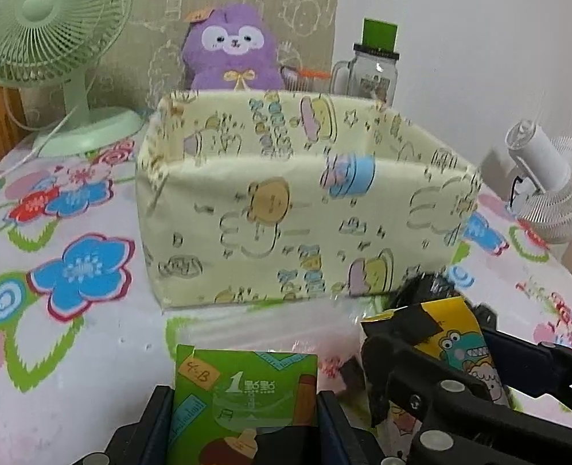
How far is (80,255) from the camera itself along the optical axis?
241 millimetres

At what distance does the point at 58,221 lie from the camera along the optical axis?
27.5 centimetres

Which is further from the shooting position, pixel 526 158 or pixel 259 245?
pixel 526 158

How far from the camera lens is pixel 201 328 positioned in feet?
0.646

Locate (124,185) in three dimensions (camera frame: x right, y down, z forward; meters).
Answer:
(-0.162, -0.053, 0.334)

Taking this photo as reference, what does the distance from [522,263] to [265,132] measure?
0.282m

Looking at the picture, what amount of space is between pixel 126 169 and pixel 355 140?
0.245 m

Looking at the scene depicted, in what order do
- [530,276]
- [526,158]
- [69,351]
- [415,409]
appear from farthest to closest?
[526,158] > [530,276] > [69,351] > [415,409]

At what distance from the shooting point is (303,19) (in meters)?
0.546

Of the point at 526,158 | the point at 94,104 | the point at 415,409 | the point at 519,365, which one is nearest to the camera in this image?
the point at 415,409

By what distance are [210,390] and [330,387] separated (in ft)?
0.270

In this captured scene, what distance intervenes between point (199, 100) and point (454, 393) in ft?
0.886

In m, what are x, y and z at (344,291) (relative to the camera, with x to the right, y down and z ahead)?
(0.037, 0.036, 0.220)

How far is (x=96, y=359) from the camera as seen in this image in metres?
0.168

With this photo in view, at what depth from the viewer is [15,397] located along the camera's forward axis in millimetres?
137

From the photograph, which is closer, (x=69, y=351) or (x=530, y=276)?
(x=69, y=351)

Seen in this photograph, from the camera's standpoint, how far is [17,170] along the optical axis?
370mm

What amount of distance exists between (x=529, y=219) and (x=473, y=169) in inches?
25.33

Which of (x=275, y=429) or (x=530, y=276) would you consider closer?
(x=275, y=429)

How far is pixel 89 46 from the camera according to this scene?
329mm

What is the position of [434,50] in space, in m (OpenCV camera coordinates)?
(0.310, -0.387, 0.617)

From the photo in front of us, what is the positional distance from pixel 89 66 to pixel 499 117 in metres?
0.853

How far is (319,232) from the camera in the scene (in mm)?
186
